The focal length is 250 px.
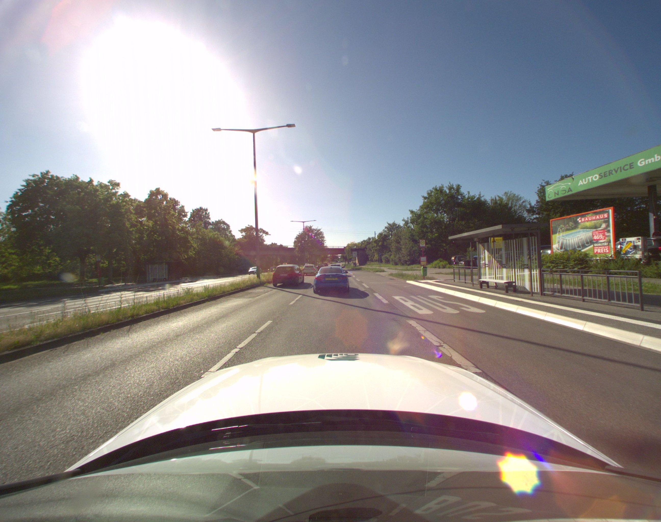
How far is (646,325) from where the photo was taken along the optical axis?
488cm

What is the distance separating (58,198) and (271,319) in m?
39.0

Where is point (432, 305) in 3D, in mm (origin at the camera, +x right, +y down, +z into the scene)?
(3442, 1618, 8734)

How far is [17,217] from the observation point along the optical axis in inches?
1087

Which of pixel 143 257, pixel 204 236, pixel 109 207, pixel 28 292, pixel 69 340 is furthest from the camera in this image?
pixel 204 236

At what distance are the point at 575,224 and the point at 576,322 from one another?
44.6ft

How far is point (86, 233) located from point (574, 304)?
3682 cm

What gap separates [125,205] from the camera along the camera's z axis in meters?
33.4

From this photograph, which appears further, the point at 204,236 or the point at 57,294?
the point at 204,236

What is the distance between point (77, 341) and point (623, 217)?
52586 mm

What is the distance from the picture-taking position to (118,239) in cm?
2625

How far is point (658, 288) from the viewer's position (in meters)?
8.65

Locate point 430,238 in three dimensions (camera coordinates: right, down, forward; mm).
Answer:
(14941, -3231, 38795)

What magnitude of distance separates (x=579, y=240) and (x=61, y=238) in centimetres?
4291

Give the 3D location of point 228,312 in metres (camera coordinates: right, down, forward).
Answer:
(-3.58, 1.75, 8.33)

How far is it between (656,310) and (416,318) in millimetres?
5582

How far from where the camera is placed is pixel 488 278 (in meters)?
12.2

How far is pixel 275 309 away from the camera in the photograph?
866cm

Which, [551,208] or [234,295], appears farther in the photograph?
[551,208]

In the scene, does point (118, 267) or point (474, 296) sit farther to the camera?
point (118, 267)

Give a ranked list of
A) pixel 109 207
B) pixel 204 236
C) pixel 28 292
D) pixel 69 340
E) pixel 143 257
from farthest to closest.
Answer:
pixel 204 236, pixel 143 257, pixel 109 207, pixel 28 292, pixel 69 340

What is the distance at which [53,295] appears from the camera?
18.5m

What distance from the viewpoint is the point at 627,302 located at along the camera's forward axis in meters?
7.00
